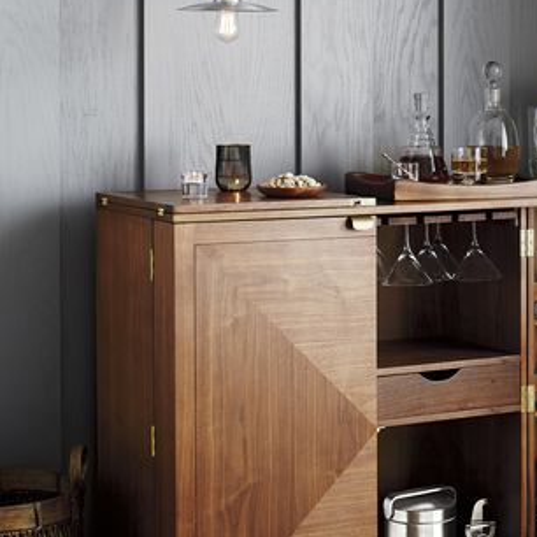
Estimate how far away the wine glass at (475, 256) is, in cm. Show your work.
Edges: (470, 222), (497, 280)
Physical span ≈ 15.3 cm
Apparent span = √((497 − 470)² + (280 − 222)²) = 64 px
Focal length ≈ 1510 px
Distance = focal length × physical span / apparent span = 1510 × 15.3 / 64 = 361.0 cm
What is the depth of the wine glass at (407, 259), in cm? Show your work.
Edges: (407, 224), (407, 287)
Physical span ≈ 14.8 cm
Apparent span = 287 − 224 = 63 px
Distance = focal length × physical span / apparent span = 1510 × 14.8 / 63 = 354.7 cm
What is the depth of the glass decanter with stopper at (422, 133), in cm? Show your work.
Edges: (414, 93), (441, 182)
Physical span ≈ 22.4 cm
Apparent span = √((441 − 414)² + (182 − 93)²) = 93 px
Distance = focal length × physical span / apparent span = 1510 × 22.4 / 93 = 363.7 cm
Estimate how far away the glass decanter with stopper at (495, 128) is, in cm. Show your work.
Edges: (486, 63), (513, 180)
Physical span ≈ 29.4 cm
Apparent span = √((513 − 486)² + (180 − 63)²) = 120 px
Distance = focal length × physical span / apparent span = 1510 × 29.4 / 120 = 369.9 cm
